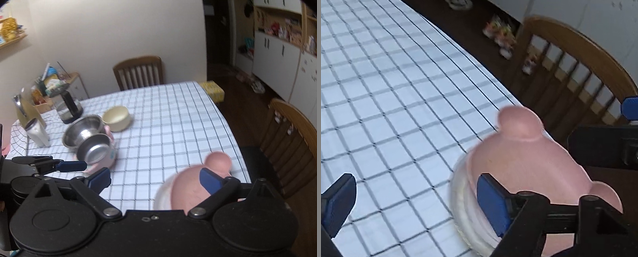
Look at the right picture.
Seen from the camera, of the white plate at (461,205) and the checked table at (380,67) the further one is the checked table.
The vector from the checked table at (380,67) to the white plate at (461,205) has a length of 30.1 cm.
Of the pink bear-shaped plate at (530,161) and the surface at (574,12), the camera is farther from the surface at (574,12).
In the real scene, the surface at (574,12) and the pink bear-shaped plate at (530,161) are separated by 176.5 cm, point to point.
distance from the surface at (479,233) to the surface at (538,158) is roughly 14.4 cm
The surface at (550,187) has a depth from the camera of 40.3 cm.
